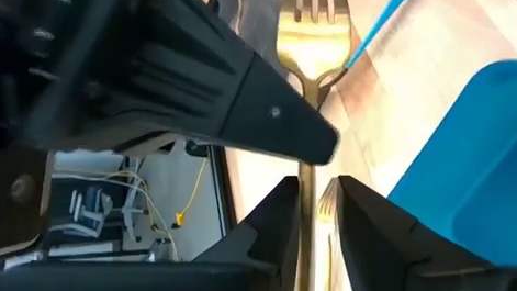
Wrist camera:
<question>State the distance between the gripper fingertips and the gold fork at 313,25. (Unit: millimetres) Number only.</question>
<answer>55</answer>
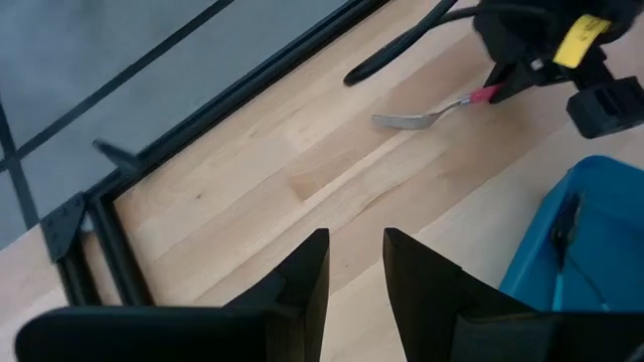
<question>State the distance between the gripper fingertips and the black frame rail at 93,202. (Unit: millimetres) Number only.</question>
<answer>385</answer>
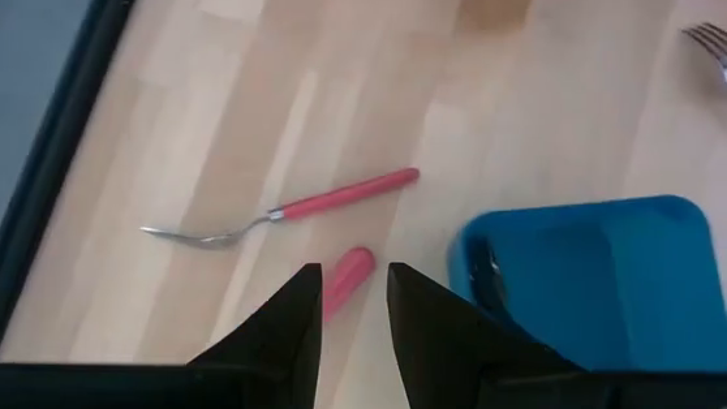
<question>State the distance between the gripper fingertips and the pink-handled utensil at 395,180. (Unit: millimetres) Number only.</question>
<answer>186</answer>
